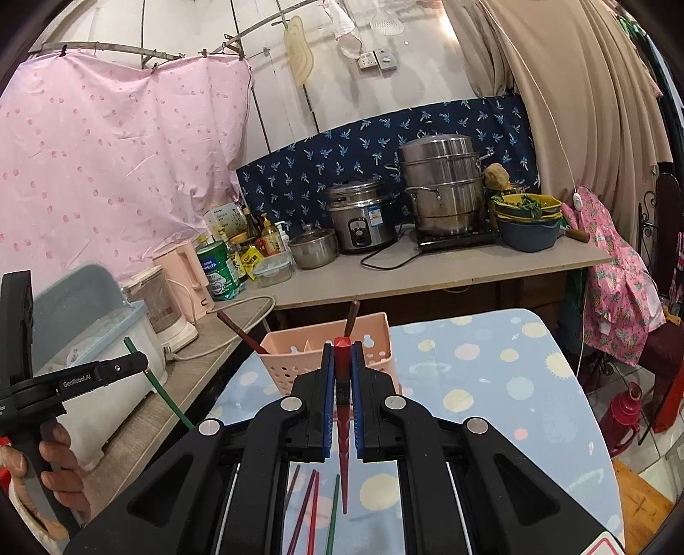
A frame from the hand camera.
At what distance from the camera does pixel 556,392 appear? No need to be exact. About 28 cm.
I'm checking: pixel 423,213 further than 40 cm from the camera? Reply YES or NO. YES.
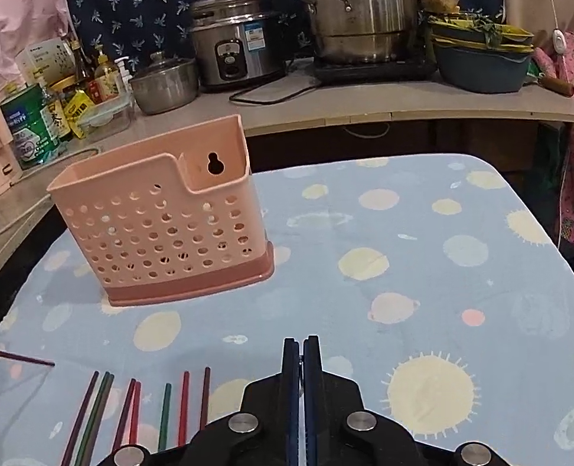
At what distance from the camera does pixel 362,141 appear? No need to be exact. About 74 cm.
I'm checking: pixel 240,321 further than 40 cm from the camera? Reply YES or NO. NO.
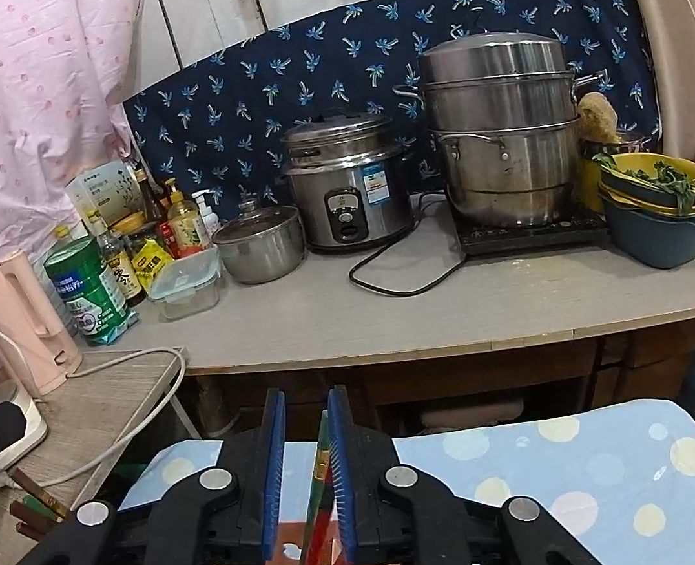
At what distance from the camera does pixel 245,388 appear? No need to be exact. About 75 cm.
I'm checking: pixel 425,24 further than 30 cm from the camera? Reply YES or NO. YES.
